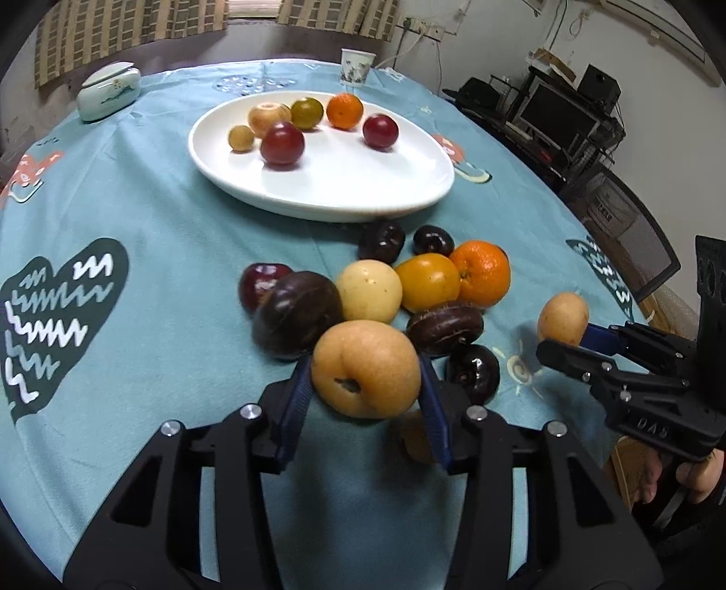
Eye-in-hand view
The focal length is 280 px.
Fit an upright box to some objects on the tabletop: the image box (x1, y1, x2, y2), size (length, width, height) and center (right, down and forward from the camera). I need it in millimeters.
1. pale yellow round fruit: [311, 320, 421, 419]; [41, 32, 44]; [-2, 35, 114] mm

